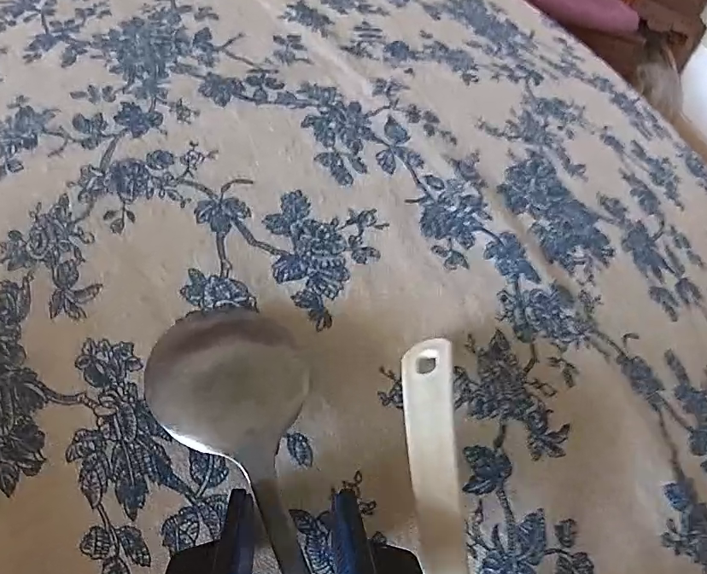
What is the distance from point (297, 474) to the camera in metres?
0.130

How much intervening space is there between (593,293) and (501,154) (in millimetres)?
79

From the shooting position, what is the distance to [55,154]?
181mm

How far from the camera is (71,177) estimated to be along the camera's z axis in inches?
6.89

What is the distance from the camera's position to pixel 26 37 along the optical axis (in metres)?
0.235

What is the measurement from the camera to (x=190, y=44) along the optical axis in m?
0.243

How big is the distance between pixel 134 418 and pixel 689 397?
0.203m

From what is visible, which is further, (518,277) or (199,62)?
(199,62)

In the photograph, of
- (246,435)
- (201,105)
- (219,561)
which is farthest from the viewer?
(201,105)

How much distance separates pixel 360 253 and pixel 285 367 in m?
0.054

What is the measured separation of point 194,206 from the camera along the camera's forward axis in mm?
176

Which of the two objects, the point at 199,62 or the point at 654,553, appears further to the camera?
the point at 199,62

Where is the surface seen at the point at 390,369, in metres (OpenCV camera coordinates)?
(0.011, 0.024, 0.155)

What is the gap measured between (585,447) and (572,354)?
3.4 centimetres

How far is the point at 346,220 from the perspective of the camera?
0.611 ft

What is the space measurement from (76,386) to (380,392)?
87 millimetres

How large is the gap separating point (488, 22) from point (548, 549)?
1.128 feet

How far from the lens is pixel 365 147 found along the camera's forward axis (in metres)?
0.215

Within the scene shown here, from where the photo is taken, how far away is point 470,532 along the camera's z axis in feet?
0.427

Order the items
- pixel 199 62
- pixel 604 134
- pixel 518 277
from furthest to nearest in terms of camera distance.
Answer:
pixel 604 134 > pixel 199 62 > pixel 518 277

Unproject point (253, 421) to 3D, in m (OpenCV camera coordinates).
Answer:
(-0.026, 0.035, 0.131)

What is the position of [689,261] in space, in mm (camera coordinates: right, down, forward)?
(174, -21, 232)
